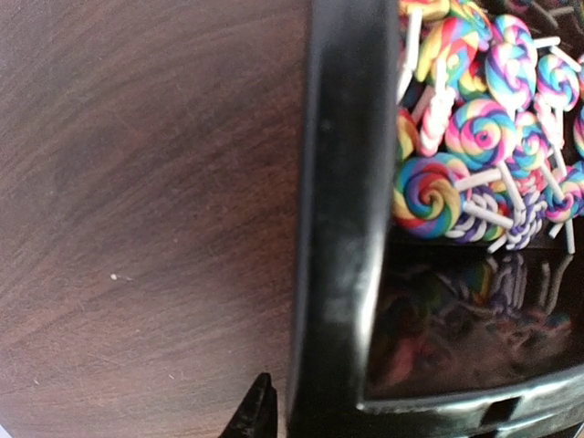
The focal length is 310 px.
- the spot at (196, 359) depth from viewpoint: 13 centimeters.
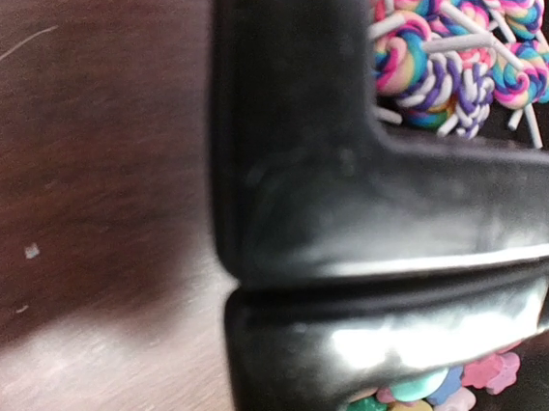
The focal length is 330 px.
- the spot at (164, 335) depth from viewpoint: 13 centimeters.
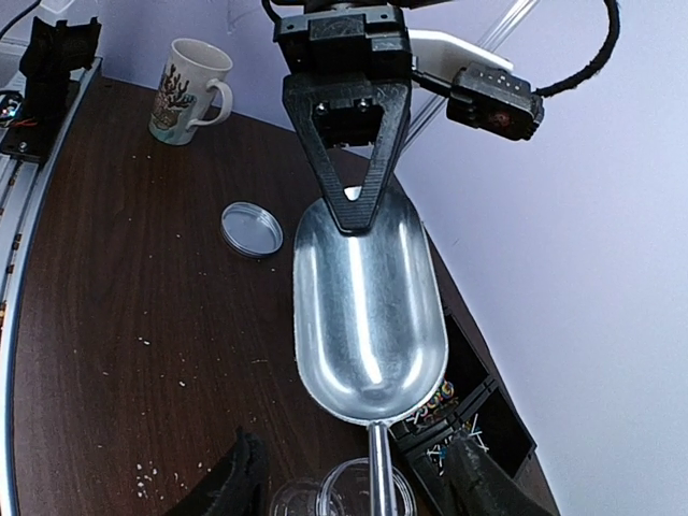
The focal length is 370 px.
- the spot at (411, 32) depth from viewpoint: 17 centimeters.
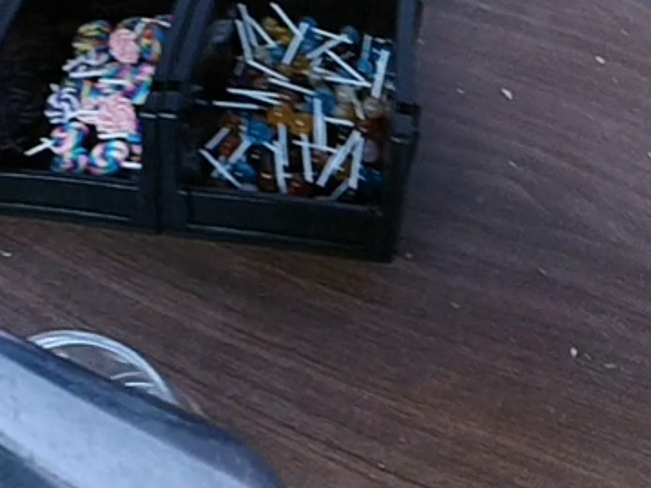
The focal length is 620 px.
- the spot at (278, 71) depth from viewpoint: 37 centimeters.
